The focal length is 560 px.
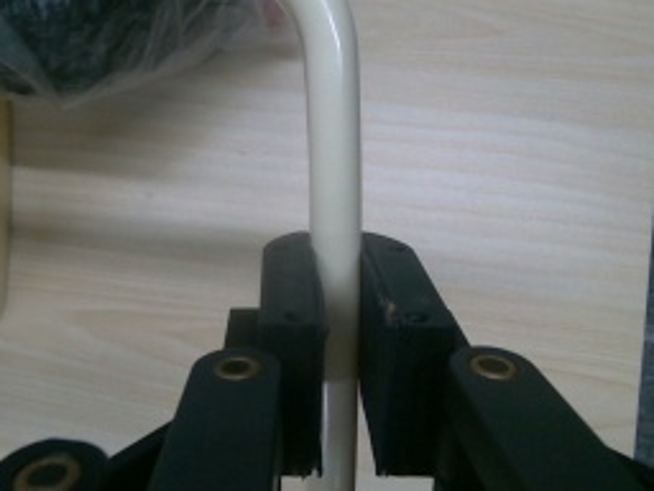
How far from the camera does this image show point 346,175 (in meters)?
0.09

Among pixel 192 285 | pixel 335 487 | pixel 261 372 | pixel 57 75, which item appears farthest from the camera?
pixel 192 285

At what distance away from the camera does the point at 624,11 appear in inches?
11.26

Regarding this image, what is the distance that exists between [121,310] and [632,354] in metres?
0.25

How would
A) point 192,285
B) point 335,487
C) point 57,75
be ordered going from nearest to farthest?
point 335,487 < point 57,75 < point 192,285

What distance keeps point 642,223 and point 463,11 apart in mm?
136

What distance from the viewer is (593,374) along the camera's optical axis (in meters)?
0.27

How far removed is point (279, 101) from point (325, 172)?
0.661 ft

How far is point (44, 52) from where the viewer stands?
0.620 ft

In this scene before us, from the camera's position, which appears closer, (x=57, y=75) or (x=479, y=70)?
(x=57, y=75)

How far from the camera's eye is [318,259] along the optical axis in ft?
0.30

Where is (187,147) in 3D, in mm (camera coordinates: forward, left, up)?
(276, 71, 50)

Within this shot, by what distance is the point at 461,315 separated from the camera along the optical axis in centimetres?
27.4

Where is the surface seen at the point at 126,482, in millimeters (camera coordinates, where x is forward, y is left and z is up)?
(61, 23, -27)

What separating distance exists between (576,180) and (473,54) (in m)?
0.08

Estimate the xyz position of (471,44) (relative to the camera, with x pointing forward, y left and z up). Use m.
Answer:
(0.283, -0.072, 0.101)

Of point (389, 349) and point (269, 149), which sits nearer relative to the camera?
point (389, 349)

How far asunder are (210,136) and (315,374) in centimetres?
22.1

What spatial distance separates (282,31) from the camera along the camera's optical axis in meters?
0.28

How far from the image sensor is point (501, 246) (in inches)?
10.90

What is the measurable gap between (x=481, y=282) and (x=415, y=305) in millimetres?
204

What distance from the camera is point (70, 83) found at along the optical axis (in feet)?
0.67

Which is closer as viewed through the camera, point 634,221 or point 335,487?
point 335,487
